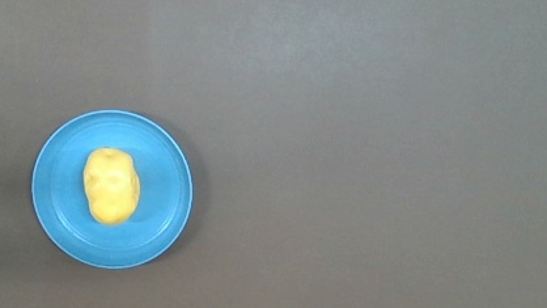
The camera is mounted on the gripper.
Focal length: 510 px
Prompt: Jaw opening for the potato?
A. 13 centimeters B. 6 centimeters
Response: B.

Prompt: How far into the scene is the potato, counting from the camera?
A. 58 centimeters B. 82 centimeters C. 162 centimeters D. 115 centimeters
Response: A.

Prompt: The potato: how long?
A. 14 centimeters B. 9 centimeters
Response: B.

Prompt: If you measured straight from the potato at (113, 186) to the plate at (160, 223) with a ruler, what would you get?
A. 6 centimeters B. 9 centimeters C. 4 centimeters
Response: B.

